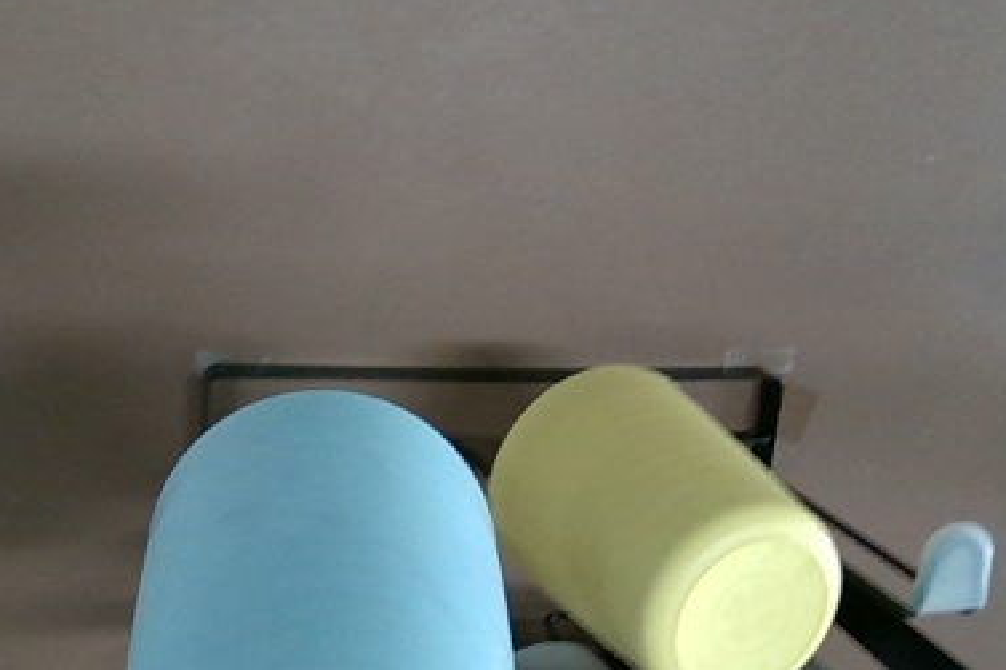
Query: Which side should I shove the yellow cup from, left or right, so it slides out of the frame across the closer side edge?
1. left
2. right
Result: 1
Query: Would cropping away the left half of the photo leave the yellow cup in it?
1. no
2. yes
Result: 2
